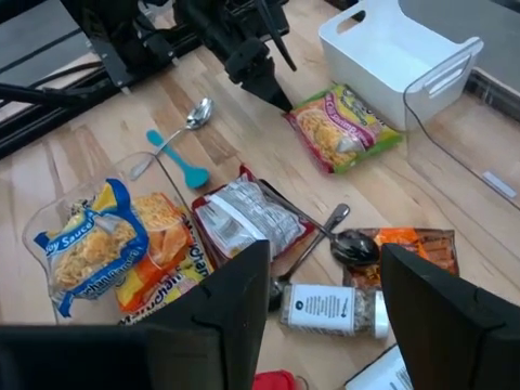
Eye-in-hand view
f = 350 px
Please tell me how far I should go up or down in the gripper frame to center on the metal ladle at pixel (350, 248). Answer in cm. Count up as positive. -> -13.8
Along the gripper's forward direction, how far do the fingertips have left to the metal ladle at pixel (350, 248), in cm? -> 25.5
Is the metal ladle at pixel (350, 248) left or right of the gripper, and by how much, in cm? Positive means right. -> 5.1
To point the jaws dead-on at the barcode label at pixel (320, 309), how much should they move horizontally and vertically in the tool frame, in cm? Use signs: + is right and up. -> [1.4, -17.1]
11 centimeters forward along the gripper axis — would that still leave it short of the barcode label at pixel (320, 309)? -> yes
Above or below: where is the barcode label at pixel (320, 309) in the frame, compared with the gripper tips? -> below
